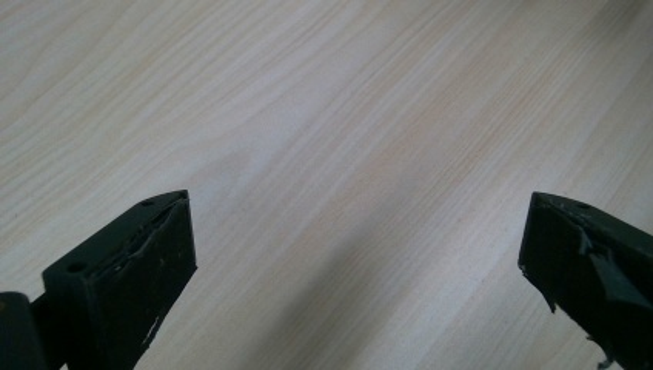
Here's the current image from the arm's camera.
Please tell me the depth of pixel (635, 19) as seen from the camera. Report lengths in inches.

8.8 inches

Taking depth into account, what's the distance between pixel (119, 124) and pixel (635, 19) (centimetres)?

33.3 centimetres

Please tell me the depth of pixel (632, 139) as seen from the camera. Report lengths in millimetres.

194 millimetres

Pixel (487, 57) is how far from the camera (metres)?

0.207 metres

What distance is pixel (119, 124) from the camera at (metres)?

0.180 metres

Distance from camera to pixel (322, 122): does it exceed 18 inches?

Nope

